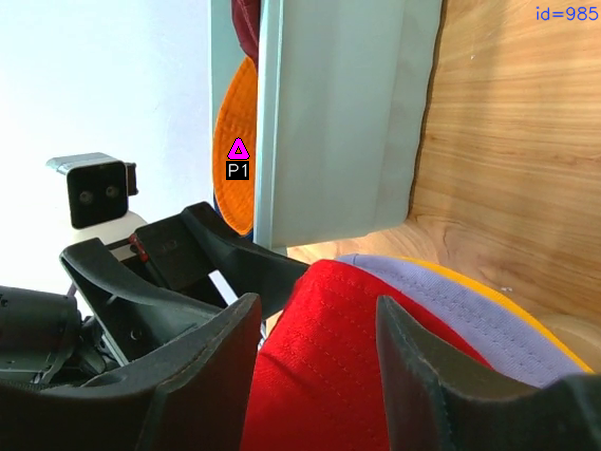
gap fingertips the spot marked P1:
0.319 metres
